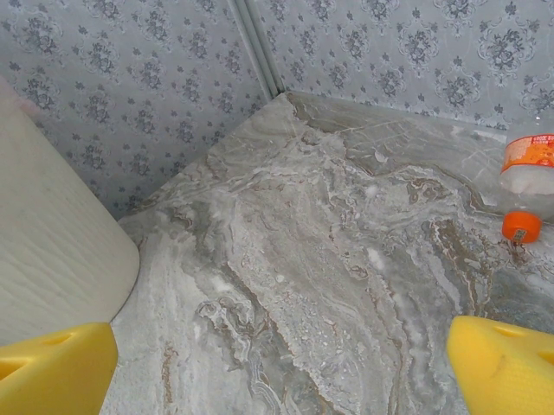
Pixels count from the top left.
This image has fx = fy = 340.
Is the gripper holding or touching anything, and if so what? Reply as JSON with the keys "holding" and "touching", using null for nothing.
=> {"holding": null, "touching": null}
Is the spot at pixel column 253, row 27 or the orange-labelled bottle at column 528, row 169 the nearer one? Answer in JSON.
=> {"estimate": "orange-labelled bottle at column 528, row 169"}
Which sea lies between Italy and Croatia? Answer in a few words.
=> The Adriatic Sea
quick q: the spot at pixel column 257, row 14 under 100 cm from the cam? Answer in JSON.
=> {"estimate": true}
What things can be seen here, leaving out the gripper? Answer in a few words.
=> A plastic bottle and a white bin-like container
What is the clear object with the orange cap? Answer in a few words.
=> A plastic bottle
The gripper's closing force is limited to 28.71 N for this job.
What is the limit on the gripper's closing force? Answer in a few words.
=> 28.71 N
